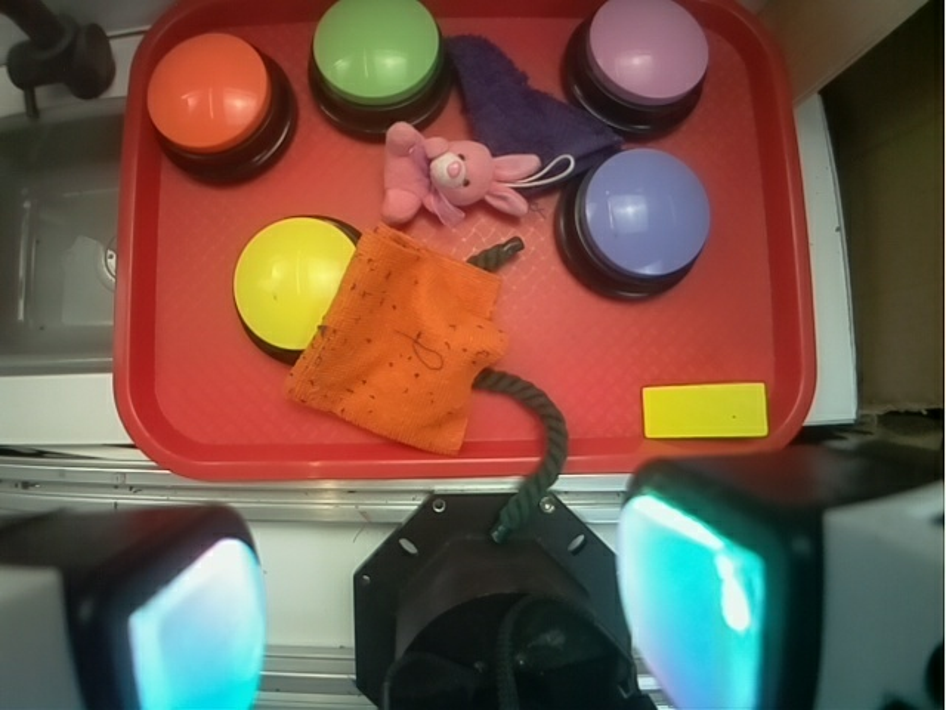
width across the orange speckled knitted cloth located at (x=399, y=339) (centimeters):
8.1
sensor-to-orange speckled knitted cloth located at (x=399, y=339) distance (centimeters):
25.6
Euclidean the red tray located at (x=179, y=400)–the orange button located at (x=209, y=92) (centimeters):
17.4
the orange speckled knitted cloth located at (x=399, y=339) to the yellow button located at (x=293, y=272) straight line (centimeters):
6.5
